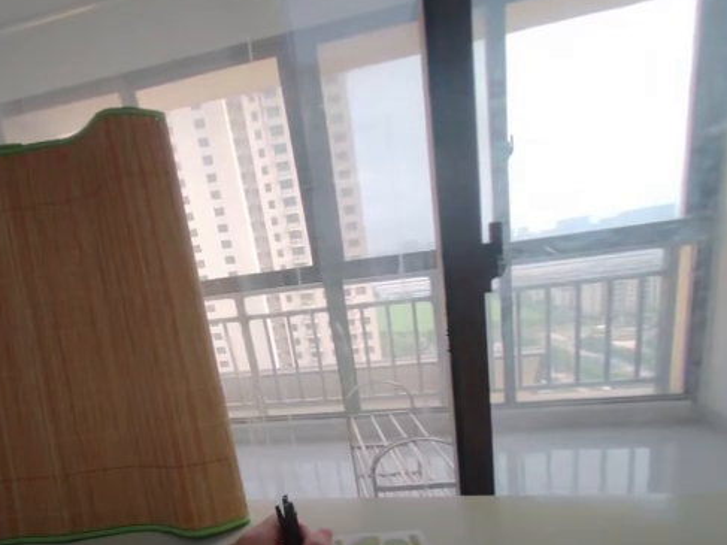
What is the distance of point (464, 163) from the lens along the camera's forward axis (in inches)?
31.08

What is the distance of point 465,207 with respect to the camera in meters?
0.795

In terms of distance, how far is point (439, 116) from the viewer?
2.543 ft

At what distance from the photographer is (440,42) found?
773 millimetres

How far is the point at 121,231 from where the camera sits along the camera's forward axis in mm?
675

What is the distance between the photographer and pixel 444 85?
2.545ft

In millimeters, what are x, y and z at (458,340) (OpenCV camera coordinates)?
(150, 150, 817)

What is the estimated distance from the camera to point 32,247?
66.6cm

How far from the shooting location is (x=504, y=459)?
2.759m

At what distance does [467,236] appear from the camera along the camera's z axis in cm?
80.3
